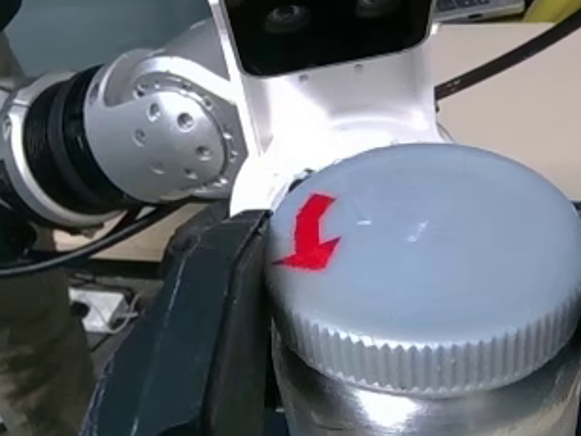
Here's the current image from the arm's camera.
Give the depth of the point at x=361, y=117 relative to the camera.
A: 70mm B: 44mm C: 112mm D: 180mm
D

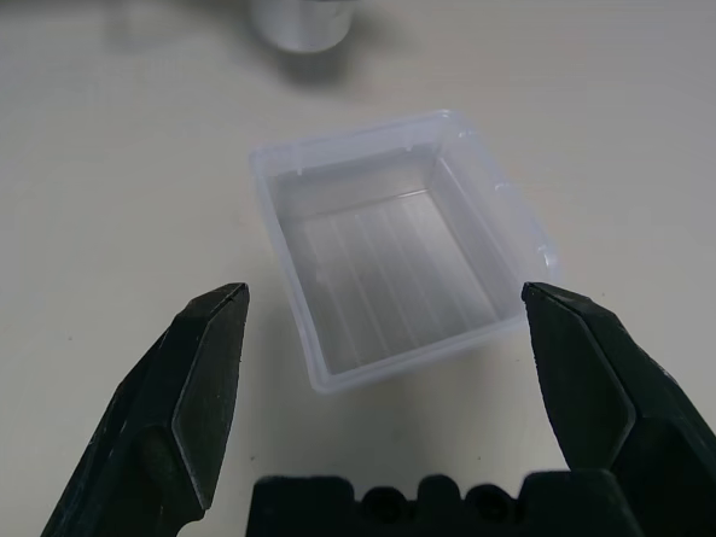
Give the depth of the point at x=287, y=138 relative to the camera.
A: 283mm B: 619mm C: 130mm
A

